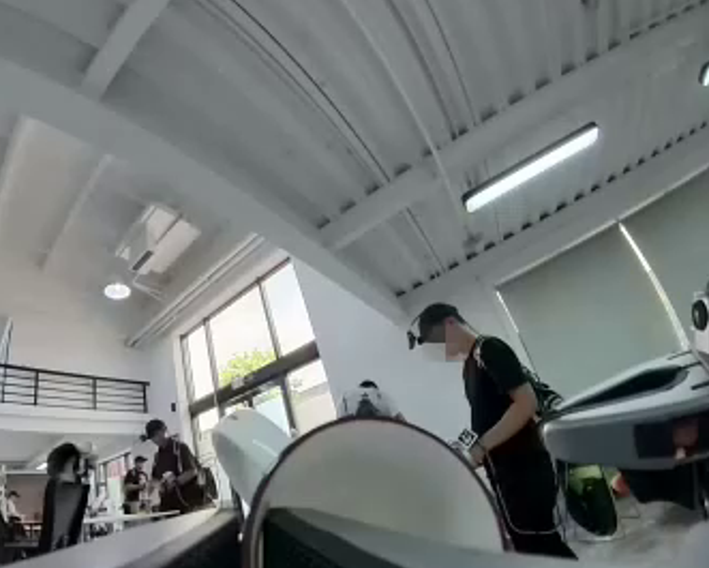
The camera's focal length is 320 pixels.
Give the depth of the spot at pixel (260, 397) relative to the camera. 5.20 m
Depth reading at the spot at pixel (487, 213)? 3.42 m
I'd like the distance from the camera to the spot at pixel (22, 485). 2.99 m
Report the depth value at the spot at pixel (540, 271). 3.98 m
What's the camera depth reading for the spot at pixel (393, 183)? 2.48 m
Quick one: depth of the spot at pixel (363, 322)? 4.40 m
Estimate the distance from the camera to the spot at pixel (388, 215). 2.51 m
